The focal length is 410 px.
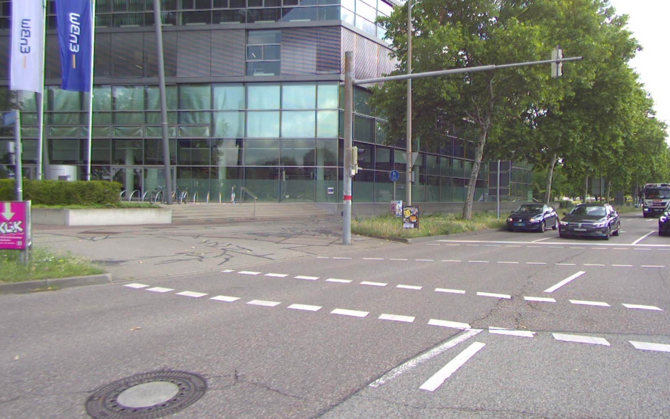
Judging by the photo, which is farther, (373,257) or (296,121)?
(296,121)

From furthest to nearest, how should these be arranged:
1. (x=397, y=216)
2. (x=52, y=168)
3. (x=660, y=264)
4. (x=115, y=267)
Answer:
(x=52, y=168), (x=397, y=216), (x=660, y=264), (x=115, y=267)

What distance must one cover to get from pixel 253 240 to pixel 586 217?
1450 cm

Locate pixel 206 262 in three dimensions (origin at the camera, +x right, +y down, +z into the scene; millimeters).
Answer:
(-3038, 1191, 9740)

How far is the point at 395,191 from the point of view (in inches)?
2855

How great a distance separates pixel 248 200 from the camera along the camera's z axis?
96.6ft

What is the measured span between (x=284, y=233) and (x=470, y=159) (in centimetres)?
5003

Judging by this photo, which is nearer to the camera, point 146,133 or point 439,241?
point 439,241

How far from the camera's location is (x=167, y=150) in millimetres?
37829

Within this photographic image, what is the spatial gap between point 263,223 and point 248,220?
2.53m

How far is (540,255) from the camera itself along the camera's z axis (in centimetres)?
1147

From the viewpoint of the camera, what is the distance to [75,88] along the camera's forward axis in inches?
811

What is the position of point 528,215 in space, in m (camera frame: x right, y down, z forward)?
(10.37, 0.30, 21.76)

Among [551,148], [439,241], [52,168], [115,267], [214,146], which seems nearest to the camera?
[115,267]

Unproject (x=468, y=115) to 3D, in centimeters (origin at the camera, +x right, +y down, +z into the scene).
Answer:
(824, -557, 2488)

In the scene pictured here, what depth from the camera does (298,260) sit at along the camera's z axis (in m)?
10.4

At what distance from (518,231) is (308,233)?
393 inches

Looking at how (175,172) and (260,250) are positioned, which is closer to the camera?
(260,250)

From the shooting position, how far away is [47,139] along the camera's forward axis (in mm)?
38981

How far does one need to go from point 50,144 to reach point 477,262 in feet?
140

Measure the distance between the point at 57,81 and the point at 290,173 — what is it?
3537 centimetres

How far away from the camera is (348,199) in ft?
97.2

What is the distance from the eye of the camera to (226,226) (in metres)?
17.2
